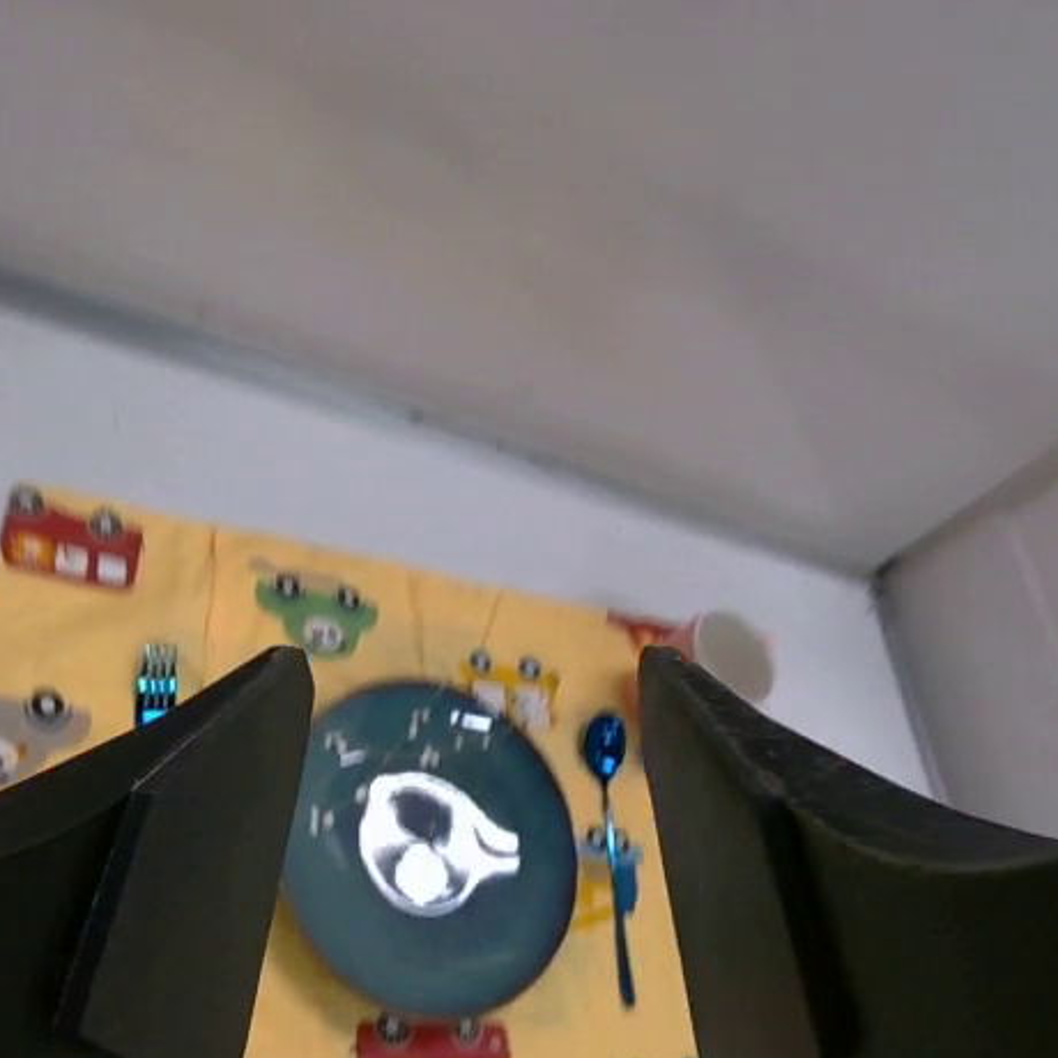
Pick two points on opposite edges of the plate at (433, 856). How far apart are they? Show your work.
Real size: about 20.8 cm
Opposite edges: (403, 1013), (467, 695)
Apparent size = sqrt((467 - 403)^2 + (1013 - 695)^2) = 324 px
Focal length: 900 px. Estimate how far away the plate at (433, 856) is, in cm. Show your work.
Distance from the camera = focal length * real size / apparent size = 900 * 20.8 / 324 = 57.8 cm
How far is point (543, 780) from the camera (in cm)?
63.0
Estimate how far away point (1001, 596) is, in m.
0.952
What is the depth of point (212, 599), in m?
0.593
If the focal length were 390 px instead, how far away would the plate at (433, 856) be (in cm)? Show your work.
Distance from the camera = focal length * real size / apparent size = 390 * 20.8 / 324 = 25.0 cm
